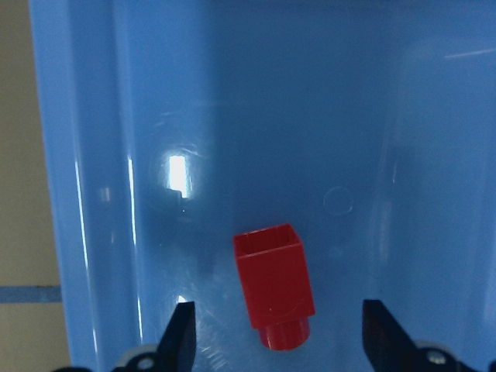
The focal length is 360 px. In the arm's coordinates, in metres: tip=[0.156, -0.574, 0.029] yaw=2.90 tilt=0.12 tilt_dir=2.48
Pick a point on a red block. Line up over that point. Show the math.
Red block: pixel (271, 261)
Spot straight below the gripper: (275, 308)
Gap right in the image ≈ -0.002 m
Gap up in the image ≈ 0.023 m
Image right, in the arm's axes = (cos(yaw), sin(yaw)) = (cos(2.90), sin(2.90)) = (-0.971, 0.239)
Image up, in the arm's axes = (-sin(yaw), cos(yaw)) = (-0.239, -0.971)
Move = gap right × image right + gap up × image up = -0.002 × (-0.971, 0.239) + 0.023 × (-0.239, -0.971) = (-0.004, -0.023) m
Goal = tip + move = (0.156, -0.574) + (-0.004, -0.023) = (0.152, -0.597) m
Length of the move = √((-0.004)² + (-0.023)²) = 0.023 m
Lined up already (within 0.02 m)? 0.023 ≥ 0.02, so no
